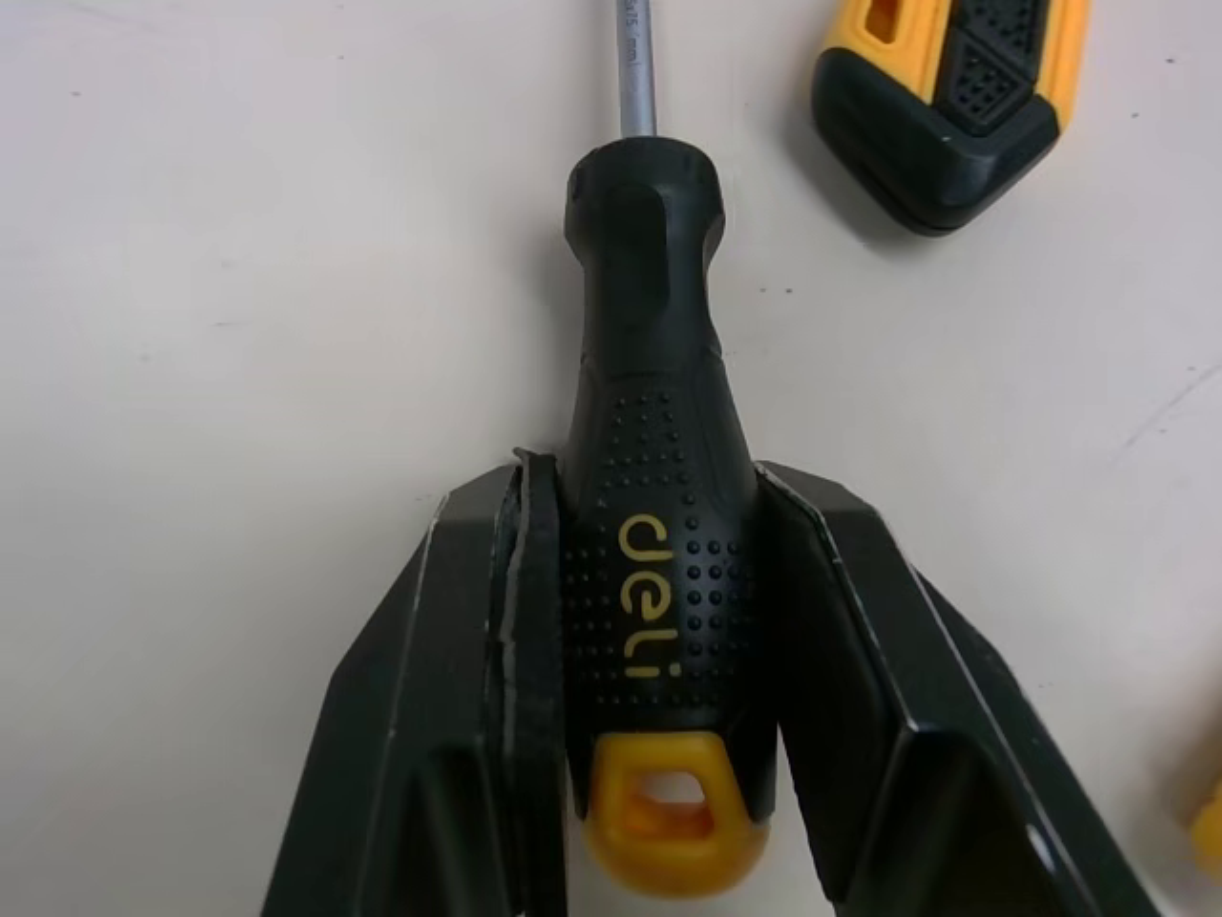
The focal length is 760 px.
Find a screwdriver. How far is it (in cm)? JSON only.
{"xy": [659, 497], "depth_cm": 7.9}
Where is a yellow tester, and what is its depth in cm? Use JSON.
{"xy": [944, 96], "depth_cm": 10.3}
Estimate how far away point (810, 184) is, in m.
0.114
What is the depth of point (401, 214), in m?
0.111
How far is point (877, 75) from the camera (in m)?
0.105
